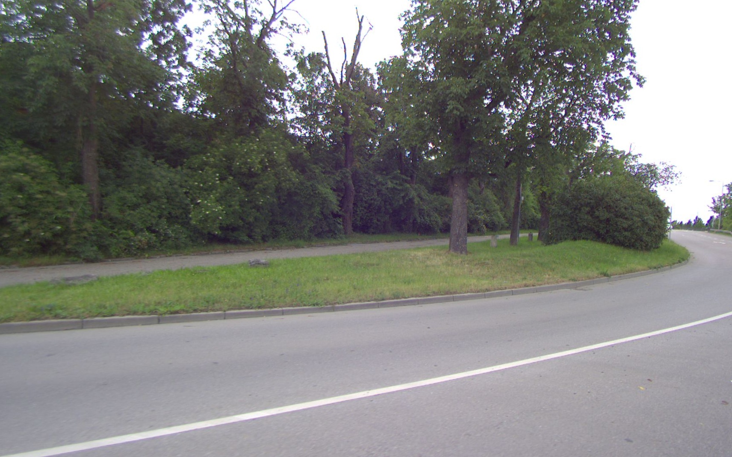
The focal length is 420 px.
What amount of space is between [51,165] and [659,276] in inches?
814

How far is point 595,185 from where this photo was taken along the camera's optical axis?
2092 centimetres

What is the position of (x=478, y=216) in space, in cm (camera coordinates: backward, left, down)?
(-3744, -1005, -106)

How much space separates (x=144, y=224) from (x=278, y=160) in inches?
232

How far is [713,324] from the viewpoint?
6.91 metres

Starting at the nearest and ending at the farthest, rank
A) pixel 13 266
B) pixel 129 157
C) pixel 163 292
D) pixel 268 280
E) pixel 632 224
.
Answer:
pixel 163 292 → pixel 268 280 → pixel 13 266 → pixel 129 157 → pixel 632 224

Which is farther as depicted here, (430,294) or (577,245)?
(577,245)

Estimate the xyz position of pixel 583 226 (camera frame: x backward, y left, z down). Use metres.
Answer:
(-21.52, -11.31, -0.13)

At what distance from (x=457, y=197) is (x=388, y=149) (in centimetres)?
1451

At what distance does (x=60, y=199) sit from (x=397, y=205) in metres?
23.2

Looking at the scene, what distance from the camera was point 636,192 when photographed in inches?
866

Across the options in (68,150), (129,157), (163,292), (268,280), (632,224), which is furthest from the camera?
(632,224)

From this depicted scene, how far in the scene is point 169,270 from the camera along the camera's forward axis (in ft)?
33.0

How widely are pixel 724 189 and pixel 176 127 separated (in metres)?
94.9

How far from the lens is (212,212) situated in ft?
53.1

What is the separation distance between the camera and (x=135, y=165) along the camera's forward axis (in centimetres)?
1561

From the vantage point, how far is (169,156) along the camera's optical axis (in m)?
22.0

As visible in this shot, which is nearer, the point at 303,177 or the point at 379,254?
the point at 379,254

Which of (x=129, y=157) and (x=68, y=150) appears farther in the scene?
(x=129, y=157)

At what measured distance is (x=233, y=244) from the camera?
1761 centimetres

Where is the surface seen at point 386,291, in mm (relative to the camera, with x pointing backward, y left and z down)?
(-9192, -449, 1313)

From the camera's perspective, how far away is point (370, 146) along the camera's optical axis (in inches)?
1335

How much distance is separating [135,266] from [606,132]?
18.4 m
